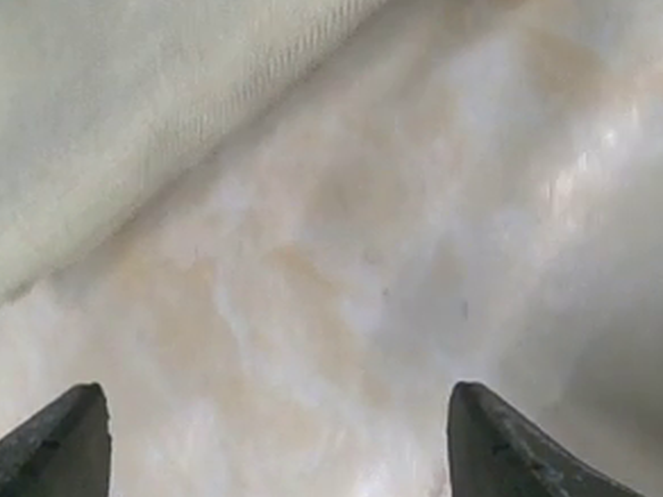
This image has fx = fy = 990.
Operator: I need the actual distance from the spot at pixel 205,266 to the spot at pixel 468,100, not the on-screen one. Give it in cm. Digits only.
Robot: 8.1
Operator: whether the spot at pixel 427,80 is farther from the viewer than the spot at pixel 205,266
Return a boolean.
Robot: false
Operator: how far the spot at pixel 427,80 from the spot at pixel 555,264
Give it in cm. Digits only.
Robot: 3.8
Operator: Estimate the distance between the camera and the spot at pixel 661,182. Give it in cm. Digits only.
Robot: 13.6
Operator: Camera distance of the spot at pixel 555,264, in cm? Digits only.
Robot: 15.0
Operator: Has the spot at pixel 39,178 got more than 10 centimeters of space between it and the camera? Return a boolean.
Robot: true
